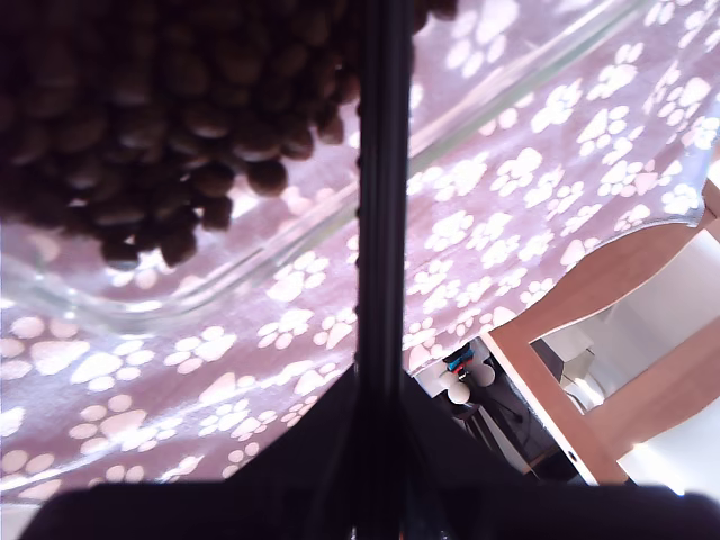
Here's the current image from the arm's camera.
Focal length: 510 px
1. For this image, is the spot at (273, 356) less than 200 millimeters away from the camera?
No
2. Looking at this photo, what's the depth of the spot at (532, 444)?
Roughly 91.2 inches
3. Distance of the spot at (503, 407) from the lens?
Roughly 92.6 inches
